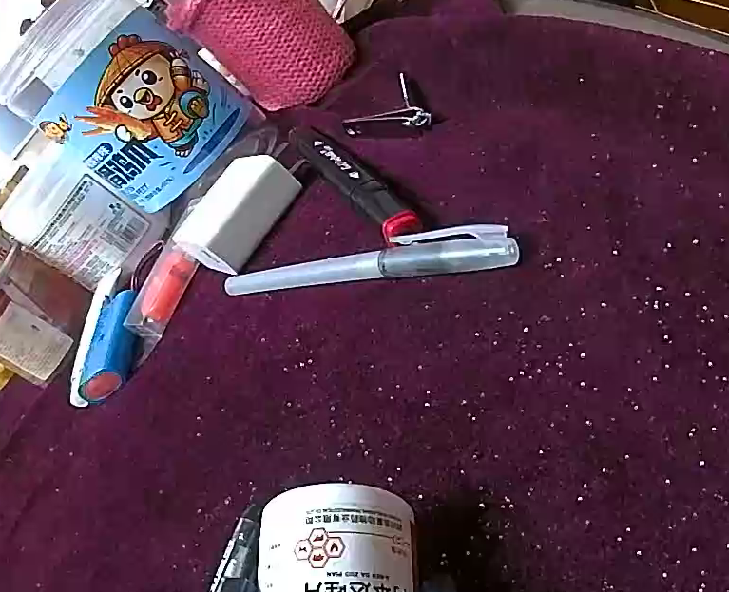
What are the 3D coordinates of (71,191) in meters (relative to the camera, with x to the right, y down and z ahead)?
(-0.186, -0.078, 0.346)

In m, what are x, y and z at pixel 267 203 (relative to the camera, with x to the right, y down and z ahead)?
(-0.045, -0.045, 0.274)

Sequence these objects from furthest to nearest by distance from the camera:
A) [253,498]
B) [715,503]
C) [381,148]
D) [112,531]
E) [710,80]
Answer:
[381,148]
[112,531]
[253,498]
[710,80]
[715,503]

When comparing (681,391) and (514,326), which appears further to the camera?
(514,326)

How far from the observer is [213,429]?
21.1 centimetres

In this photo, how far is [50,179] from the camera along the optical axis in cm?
34.3

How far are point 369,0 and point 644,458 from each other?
0.374 m

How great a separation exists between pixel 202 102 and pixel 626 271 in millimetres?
260

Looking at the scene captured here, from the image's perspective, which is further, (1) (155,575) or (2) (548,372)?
(1) (155,575)

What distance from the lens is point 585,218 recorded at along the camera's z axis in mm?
157

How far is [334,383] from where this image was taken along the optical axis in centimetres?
18.4

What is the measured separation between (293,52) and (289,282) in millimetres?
181

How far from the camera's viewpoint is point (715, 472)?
0.097 m

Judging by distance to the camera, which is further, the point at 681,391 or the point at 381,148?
the point at 381,148

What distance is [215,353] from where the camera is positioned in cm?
24.2

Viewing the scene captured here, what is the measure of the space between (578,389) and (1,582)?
1.051 feet

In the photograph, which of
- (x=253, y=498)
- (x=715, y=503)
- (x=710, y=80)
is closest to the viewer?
(x=715, y=503)

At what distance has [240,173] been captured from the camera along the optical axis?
28.5 cm

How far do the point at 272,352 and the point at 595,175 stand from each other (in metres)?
0.130

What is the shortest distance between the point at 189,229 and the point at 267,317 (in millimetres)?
81

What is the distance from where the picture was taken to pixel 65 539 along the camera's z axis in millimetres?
237

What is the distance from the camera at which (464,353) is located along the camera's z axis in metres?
0.159

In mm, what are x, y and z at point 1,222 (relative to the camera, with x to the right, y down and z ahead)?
(-251, -67, 357)
